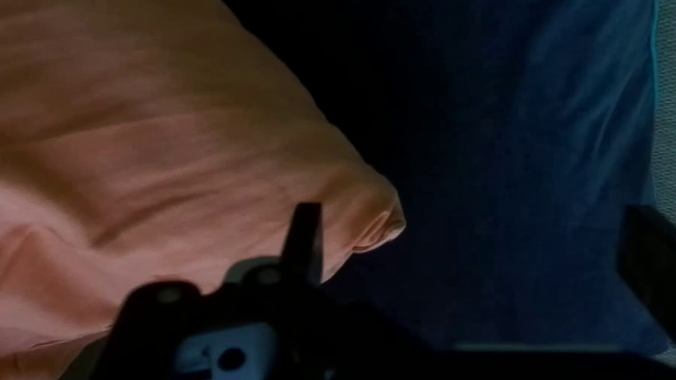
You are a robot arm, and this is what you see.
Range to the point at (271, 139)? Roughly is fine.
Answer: About 23 cm
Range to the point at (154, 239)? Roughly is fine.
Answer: About 22 cm
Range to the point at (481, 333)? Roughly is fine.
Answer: About 36 cm
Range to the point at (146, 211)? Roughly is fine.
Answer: About 21 cm
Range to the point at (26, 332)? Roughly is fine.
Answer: About 25 cm
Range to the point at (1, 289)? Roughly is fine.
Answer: About 22 cm
